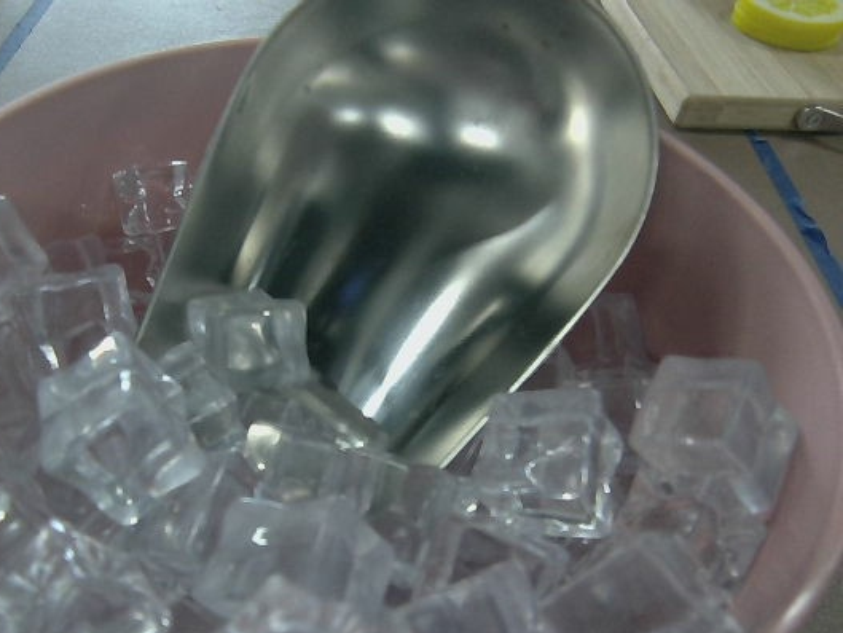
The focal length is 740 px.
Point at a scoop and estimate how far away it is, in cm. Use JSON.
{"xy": [426, 171], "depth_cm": 18.5}
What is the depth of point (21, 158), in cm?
18.8
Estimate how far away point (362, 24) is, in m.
0.18
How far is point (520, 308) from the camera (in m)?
0.18
